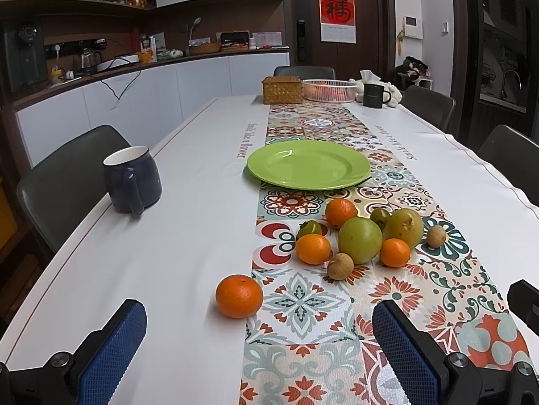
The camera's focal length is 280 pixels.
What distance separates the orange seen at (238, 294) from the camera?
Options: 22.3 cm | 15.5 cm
22.3 cm
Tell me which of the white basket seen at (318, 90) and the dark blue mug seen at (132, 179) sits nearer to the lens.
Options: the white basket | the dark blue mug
the dark blue mug
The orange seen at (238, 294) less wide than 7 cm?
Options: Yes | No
Yes
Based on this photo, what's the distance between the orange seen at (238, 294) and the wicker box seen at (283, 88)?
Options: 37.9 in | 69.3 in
37.9 in
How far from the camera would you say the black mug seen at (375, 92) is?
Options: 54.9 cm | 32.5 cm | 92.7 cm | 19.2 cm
92.7 cm
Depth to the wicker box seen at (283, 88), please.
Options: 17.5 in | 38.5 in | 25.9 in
38.5 in
